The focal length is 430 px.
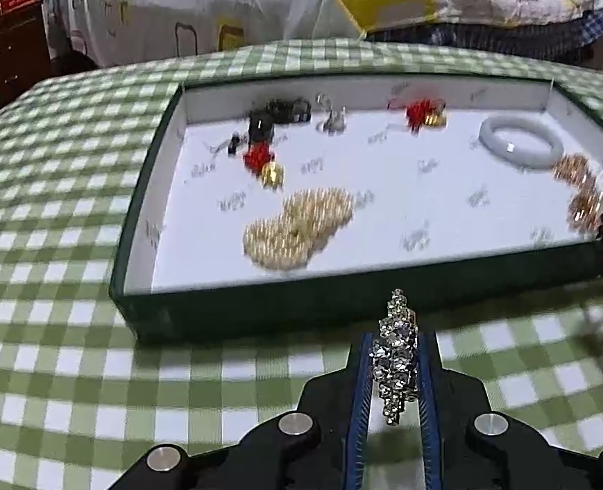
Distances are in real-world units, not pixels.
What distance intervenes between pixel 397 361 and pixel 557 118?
32.5 centimetres

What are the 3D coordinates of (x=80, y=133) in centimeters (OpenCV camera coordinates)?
(-20.3, -9.5, 33.9)

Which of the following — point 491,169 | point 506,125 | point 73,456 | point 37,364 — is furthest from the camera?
point 506,125

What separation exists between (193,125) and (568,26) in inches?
49.47

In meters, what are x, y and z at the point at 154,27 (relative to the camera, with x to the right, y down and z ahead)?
(-0.375, -0.502, 0.885)

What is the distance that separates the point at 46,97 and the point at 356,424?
49.2 centimetres

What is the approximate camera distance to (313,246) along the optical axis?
221 millimetres

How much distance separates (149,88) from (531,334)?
0.388m

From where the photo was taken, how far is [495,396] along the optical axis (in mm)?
156

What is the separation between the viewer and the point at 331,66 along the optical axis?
0.397m

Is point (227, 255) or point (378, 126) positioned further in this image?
point (378, 126)

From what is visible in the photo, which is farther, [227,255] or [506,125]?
[506,125]

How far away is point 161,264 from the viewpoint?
218mm

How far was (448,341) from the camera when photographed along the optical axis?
7.02 inches

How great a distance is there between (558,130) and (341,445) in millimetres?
351

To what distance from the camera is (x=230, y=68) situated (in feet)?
1.338

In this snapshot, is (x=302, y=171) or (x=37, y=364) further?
(x=302, y=171)

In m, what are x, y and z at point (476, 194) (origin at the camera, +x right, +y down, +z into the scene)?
(0.109, -0.032, 0.251)

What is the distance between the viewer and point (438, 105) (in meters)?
0.321

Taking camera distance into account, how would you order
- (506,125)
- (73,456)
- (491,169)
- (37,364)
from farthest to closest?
(506,125) → (491,169) → (37,364) → (73,456)

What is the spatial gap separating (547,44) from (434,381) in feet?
4.071

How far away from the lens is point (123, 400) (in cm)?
16.5

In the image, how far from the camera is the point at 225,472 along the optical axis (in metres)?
0.069
